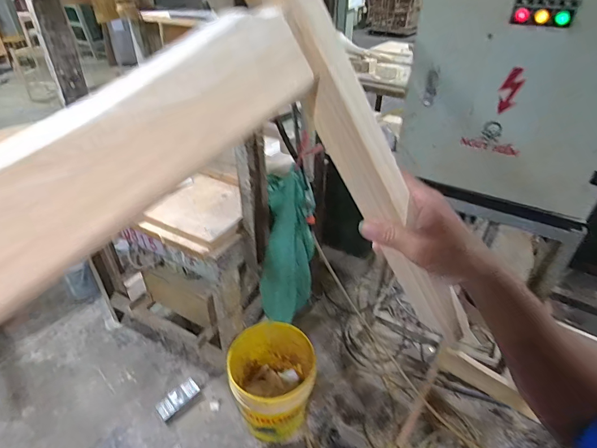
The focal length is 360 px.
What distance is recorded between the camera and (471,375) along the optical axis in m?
1.385

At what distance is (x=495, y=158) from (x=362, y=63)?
1.806 meters

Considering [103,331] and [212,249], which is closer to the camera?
[212,249]

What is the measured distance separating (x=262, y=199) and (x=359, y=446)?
3.447ft

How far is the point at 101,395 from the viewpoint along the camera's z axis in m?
1.592

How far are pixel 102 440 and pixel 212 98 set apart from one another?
5.550 ft

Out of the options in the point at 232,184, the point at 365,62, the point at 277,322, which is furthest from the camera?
the point at 365,62

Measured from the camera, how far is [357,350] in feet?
5.836

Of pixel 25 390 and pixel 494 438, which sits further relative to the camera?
pixel 25 390

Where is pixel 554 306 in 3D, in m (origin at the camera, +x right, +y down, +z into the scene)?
(1.356, 0.436, 1.902)

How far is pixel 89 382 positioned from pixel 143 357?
0.776 feet

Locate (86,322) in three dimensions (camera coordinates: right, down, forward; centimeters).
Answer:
(-110.7, 51.3, 187.6)

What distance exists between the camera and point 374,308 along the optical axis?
5.669 feet

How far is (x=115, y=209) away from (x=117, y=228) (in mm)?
13

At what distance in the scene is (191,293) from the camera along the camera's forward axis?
5.129 ft

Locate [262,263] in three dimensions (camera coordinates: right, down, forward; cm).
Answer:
(-13.4, 14.7, 132.3)

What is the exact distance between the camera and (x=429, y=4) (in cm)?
101.3

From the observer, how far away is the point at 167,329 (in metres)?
1.716

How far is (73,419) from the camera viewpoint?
59.18 inches

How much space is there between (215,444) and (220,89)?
5.087ft

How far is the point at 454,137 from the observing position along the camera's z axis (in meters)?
1.128

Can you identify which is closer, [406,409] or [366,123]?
[366,123]

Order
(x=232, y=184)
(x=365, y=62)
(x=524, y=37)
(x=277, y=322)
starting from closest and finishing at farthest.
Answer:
(x=524, y=37) < (x=232, y=184) < (x=277, y=322) < (x=365, y=62)
